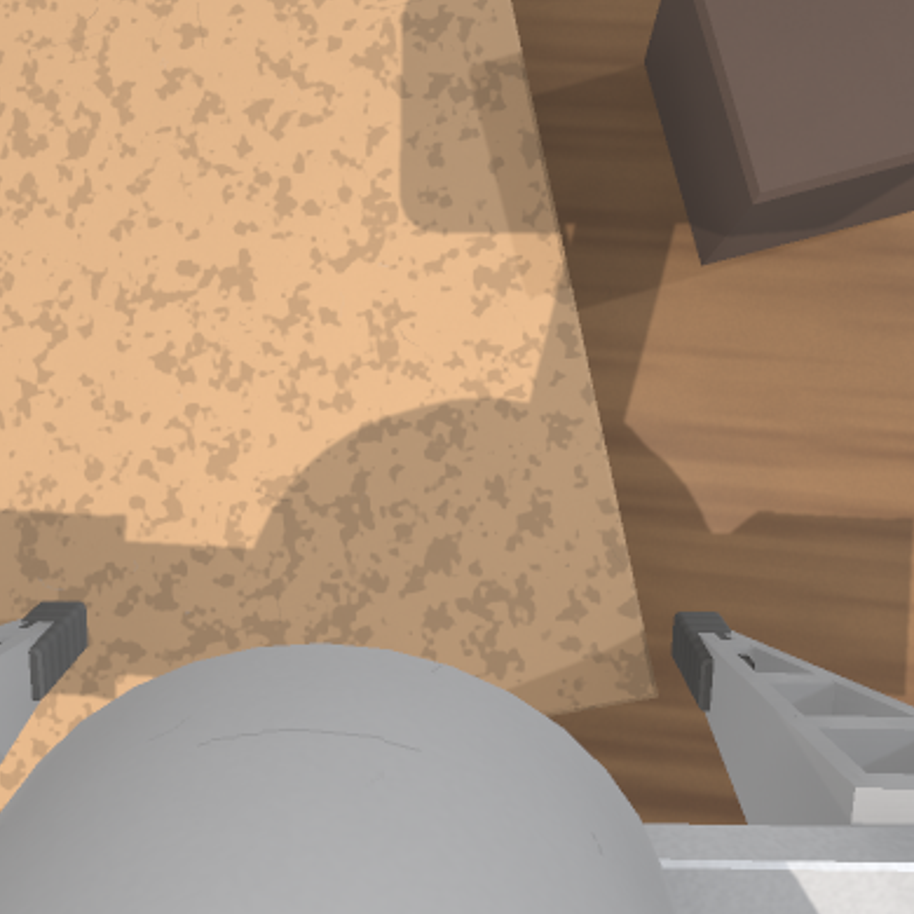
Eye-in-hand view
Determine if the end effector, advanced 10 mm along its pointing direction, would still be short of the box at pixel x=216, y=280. Yes
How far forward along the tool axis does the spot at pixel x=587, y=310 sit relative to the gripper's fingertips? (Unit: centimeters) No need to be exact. Approx. 4 cm.
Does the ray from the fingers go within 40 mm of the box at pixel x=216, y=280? No
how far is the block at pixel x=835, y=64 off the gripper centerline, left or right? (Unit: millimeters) Roughly 70 mm to the right for the block at pixel x=835, y=64.
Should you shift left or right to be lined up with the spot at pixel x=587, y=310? Right, no doubt.
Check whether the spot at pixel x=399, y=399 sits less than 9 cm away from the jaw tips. Yes
